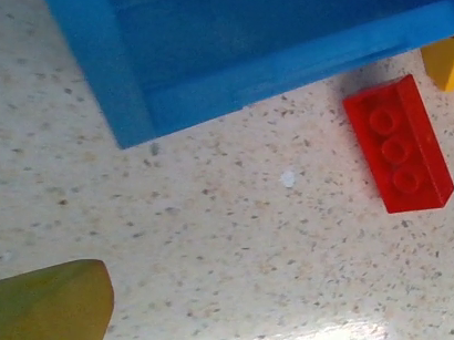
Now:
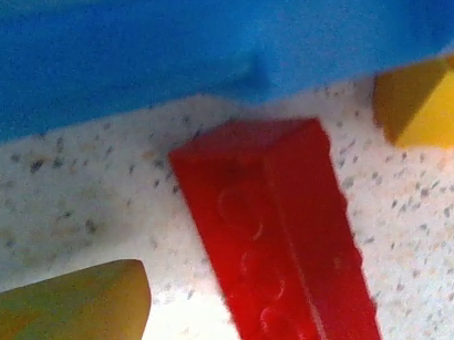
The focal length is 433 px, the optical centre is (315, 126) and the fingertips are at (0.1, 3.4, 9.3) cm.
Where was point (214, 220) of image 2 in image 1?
[366, 131]
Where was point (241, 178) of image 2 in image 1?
[382, 103]
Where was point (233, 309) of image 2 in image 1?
[375, 180]
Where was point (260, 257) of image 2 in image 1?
[393, 140]
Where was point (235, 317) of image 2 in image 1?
[377, 185]
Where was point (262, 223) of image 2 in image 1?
[395, 122]
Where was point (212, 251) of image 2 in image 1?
[365, 149]
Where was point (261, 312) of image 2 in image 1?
[393, 175]
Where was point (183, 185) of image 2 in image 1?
[349, 116]
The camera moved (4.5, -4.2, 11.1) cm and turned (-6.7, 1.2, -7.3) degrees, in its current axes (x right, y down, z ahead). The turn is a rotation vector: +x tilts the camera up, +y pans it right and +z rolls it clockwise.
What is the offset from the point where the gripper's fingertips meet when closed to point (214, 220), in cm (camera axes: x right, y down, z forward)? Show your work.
In image 1: (366, 131)
Lens distortion: small
Without the rotation = (366, 131) rotated by (6.7, -1.2, 7.3) degrees = (359, 86)
Parallax in x = 359 − 214 = 145 px
Pixels from centre = 359 − 315 = 44 px
Depth = (focal length × move right − pixels from centre × move ahead) ÷ parallax = (433 × 4.5 − 44 × 11.1) ÷ 145 = (1948.5 − 488.4) ÷ 145 = 1460.1 ÷ 145 = 10.1 cm
Right of the camera = (x − centre x) × depth ÷ focal length = (214 − 315) × 10.1 ÷ 433 = -2.4 cm
Down from the camera = (y − centre y) × depth ÷ focal length = (220 − 126) × 10.1 ÷ 433 = 2.2 cm
From the fingertips = (right, down, depth) − fingertips = (-2.4, 2.2, 10.1) − (0.1, 3.4, 9.3) = (-2.5, -1.2, 0.8) cm
Would the fingertips close on that exact spot? maybe
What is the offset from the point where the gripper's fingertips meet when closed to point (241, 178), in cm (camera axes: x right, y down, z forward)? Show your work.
In image 1: (382, 103)
Lens distortion: small
Without the rotation = (382, 103) rotated by (6.7, -1.2, 7.3) degrees = (379, 60)
Parallax in x = 379 − 241 = 138 px
Pixels from centre = 379 − 315 = 64 px
Depth = (focal length × move right − pixels from centre × move ahead) ÷ parallax = (433 × 4.5 − 64 × 11.1) ÷ 138 = (1948.5 − 710.4) ÷ 138 = 1238.1 ÷ 138 = 9.0 cm
Right of the camera = (x − centre x) × depth ÷ focal length = (241 − 315) × 9.0 ÷ 433 = -1.5 cm
Down from the camera = (y − centre y) × depth ÷ focal length = (178 − 126) × 9.0 ÷ 433 = 1.1 cm
From the fingertips = (right, down, depth) − fingertips = (-1.5, 1.1, 9.0) − (0.1, 3.4, 9.3) = (-1.6, -2.3, -0.3) cm
Would the fingertips close on that exact spot? no
